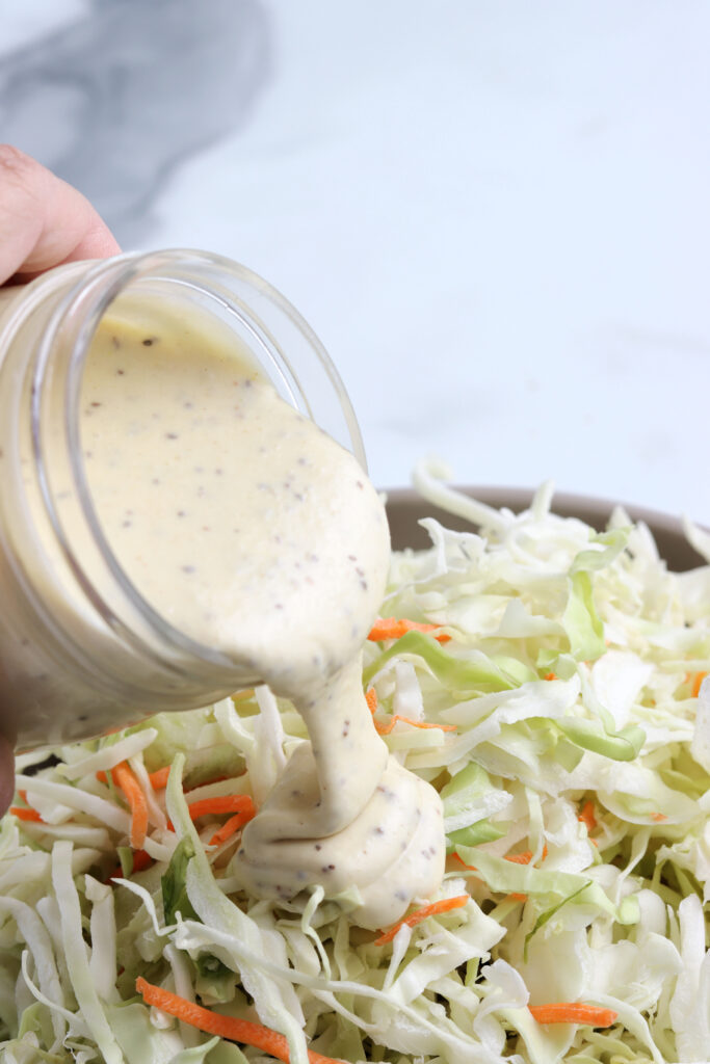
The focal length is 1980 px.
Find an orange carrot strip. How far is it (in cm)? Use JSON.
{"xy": [424, 915], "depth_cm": 37.0}
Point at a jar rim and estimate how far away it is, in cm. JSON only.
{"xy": [82, 338], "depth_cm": 31.2}
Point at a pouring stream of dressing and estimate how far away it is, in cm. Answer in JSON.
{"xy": [264, 591], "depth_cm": 32.7}
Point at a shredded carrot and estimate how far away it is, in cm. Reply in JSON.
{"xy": [507, 857], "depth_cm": 39.3}
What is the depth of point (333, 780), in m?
0.351
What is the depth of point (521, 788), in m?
0.399
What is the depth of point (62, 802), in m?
0.409
